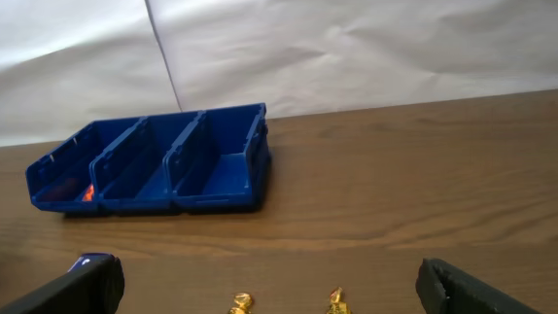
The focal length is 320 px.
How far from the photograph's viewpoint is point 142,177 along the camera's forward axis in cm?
46.3

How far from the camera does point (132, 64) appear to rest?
1.919ft

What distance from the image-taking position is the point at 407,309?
25.4cm

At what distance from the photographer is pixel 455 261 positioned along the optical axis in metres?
0.287

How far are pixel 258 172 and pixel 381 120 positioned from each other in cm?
27.1

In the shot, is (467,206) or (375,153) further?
(375,153)

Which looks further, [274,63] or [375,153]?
[274,63]

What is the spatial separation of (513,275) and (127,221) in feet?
1.367

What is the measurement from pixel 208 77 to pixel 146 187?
0.234 meters

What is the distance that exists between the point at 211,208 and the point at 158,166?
17.3cm

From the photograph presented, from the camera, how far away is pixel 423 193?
1.223 ft

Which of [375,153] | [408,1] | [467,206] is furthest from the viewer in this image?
[408,1]

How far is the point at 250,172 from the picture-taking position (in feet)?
1.198

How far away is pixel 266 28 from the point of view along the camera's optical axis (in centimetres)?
53.0

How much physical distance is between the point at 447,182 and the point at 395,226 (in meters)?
0.103

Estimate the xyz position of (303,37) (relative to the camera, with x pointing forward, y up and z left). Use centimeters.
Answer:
(53.3, 19.9, -4.1)

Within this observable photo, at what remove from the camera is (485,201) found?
1.134 feet

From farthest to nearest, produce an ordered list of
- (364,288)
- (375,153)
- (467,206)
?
1. (375,153)
2. (467,206)
3. (364,288)

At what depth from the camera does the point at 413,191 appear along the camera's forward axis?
0.377 metres

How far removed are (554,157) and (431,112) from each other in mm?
190

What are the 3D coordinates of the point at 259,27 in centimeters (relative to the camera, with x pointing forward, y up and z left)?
(53.1, 21.5, 3.3)

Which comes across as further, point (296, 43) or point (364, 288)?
point (296, 43)

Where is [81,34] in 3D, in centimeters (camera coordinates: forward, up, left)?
(56.8, 22.2, 35.8)
